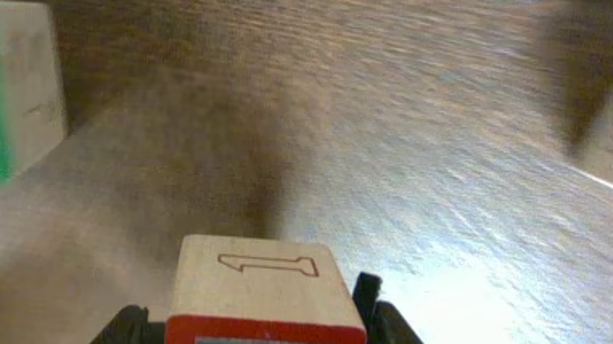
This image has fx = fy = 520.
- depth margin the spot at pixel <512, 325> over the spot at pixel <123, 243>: 0.02 meters
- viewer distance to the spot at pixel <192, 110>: 0.11 meters
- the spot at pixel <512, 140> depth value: 0.13 meters
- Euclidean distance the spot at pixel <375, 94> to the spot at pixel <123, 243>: 0.07 meters
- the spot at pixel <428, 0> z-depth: 0.11 meters
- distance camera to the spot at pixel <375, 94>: 0.12 meters
